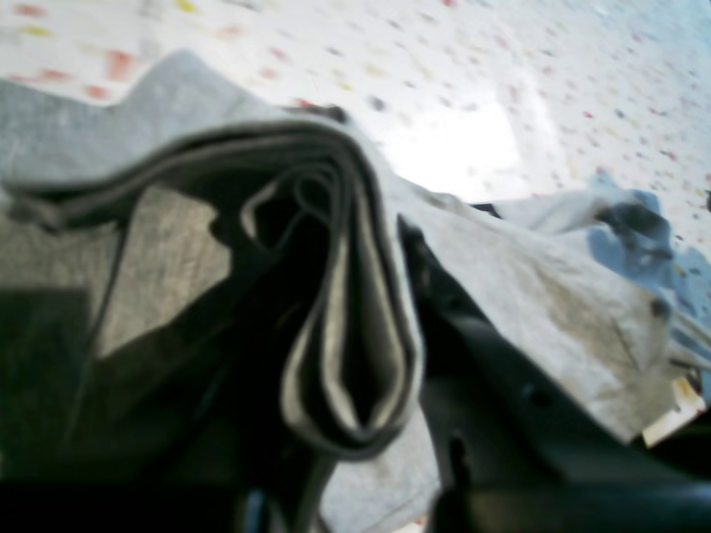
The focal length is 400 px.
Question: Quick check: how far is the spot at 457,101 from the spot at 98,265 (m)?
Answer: Estimated: 0.266 m.

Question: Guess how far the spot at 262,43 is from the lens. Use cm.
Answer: The camera is 25.8 cm from the spot at 262,43.

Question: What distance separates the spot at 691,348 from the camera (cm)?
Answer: The spot at 691,348 sits about 30.2 cm away.

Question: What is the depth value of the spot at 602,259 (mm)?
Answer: 299 mm, roughly.

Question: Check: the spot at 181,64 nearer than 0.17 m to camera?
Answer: no

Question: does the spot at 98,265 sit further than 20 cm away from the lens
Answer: no

